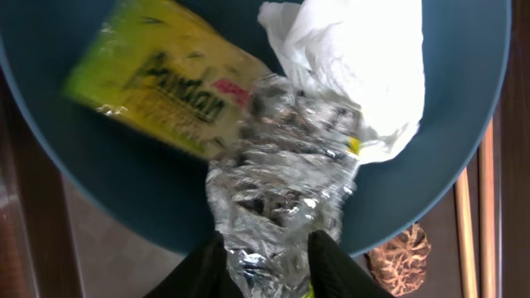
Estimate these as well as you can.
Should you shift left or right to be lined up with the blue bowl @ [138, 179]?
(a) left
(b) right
a
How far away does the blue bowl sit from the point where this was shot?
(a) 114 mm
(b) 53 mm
a
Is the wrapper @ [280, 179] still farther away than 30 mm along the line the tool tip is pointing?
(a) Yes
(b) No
b
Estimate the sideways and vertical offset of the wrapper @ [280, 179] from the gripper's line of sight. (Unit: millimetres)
6 mm to the right / 16 mm up
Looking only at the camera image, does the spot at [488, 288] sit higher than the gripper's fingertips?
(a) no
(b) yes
a
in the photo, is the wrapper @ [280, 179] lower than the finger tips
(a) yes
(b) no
b
